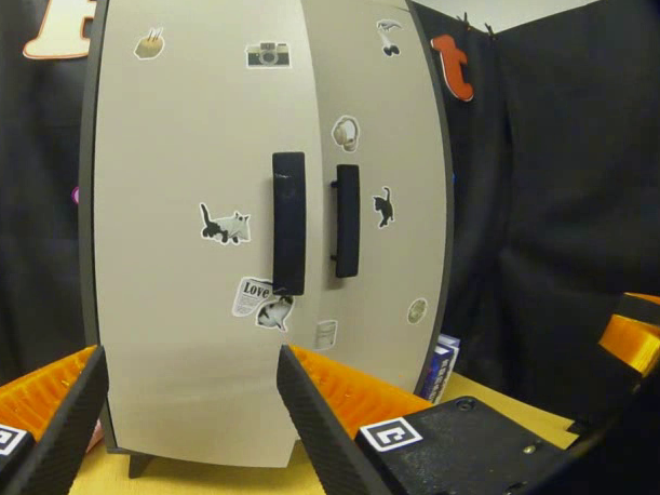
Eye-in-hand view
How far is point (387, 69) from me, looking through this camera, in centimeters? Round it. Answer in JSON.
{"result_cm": 45}

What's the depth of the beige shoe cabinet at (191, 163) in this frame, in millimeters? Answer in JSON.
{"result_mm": 299}

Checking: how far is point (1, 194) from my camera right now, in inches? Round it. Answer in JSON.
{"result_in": 18}

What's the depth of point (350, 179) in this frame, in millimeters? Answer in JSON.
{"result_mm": 403}

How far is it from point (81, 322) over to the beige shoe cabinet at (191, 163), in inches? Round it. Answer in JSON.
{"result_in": 24}

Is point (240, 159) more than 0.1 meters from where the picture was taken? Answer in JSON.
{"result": true}

